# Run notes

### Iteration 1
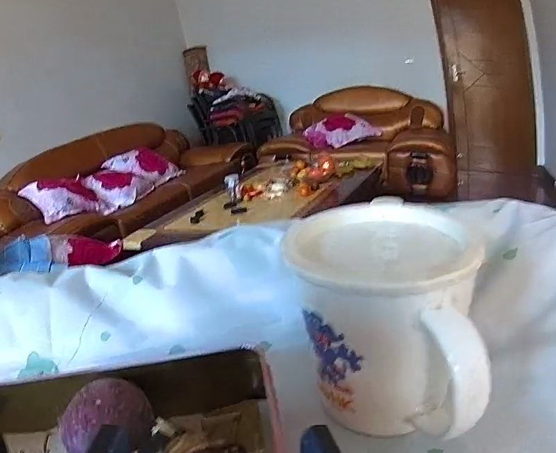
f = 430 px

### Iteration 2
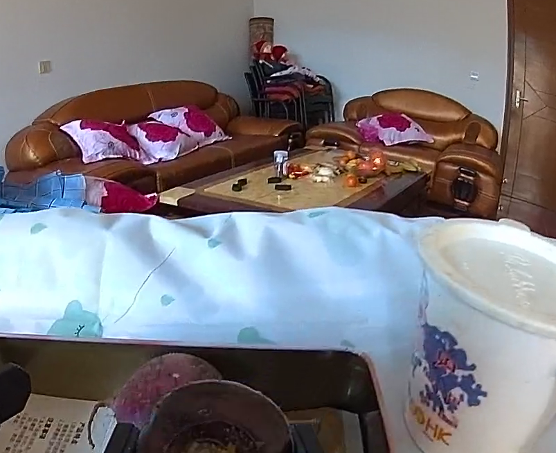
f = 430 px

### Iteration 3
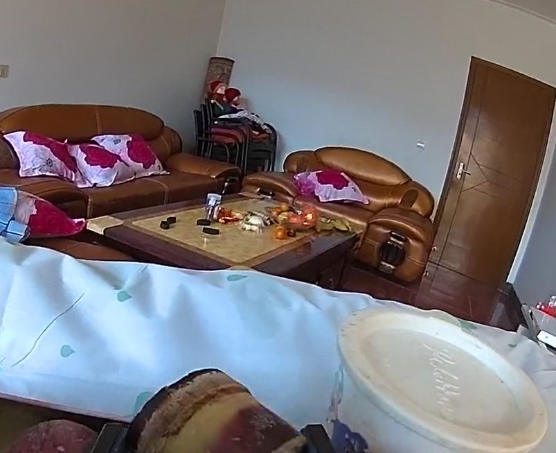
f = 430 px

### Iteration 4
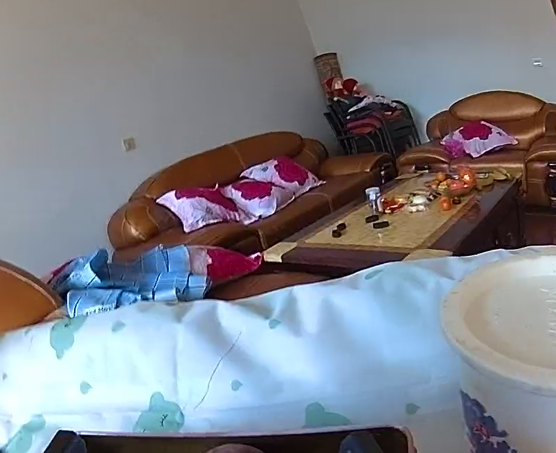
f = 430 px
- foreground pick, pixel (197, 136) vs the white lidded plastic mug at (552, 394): the white lidded plastic mug at (552, 394)
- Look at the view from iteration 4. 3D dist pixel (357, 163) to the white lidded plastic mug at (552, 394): 134.5 inches
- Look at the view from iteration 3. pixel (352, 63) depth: 158.4 inches
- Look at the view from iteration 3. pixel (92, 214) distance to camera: 83.7 inches
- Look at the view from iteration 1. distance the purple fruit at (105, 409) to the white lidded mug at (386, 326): 5.2 inches
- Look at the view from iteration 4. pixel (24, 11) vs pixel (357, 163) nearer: pixel (24, 11)
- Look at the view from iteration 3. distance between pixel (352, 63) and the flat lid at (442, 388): 168.9 inches
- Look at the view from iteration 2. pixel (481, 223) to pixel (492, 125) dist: 147.2 inches
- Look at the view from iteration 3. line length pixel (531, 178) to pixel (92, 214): 148.9 inches
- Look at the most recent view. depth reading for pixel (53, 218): 95.4 inches
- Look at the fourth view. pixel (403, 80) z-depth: 158.0 inches
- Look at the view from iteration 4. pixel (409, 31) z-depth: 149.3 inches
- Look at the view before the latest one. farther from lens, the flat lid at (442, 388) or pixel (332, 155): pixel (332, 155)
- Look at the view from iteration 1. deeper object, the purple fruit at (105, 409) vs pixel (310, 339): pixel (310, 339)
